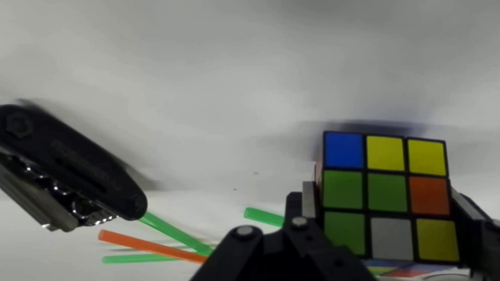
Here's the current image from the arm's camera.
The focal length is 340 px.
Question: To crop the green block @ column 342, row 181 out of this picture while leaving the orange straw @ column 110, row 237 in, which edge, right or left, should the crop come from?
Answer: Right

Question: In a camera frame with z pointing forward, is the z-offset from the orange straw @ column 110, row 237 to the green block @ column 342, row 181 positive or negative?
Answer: Negative

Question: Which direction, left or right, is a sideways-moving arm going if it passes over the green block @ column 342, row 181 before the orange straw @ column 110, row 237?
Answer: Left

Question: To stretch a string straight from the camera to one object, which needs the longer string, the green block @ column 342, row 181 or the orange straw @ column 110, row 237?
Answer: The orange straw

